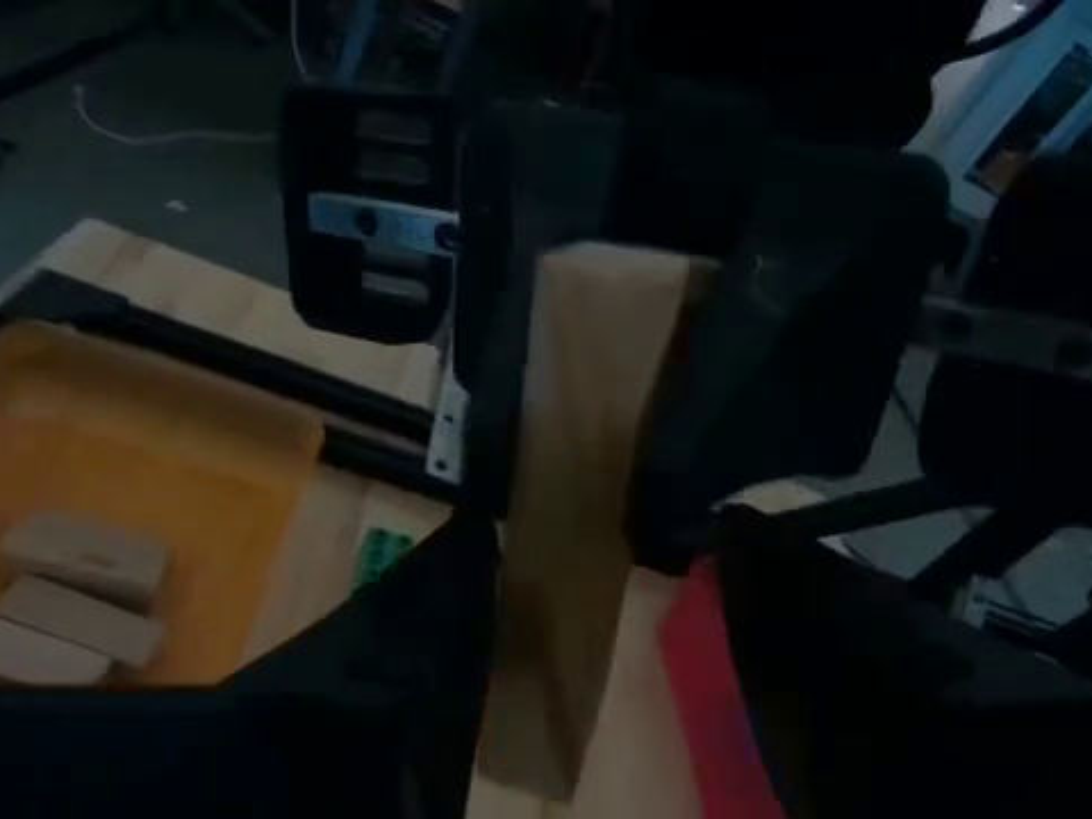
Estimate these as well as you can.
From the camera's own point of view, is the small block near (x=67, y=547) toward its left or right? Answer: Left
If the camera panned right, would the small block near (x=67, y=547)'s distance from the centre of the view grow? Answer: Yes
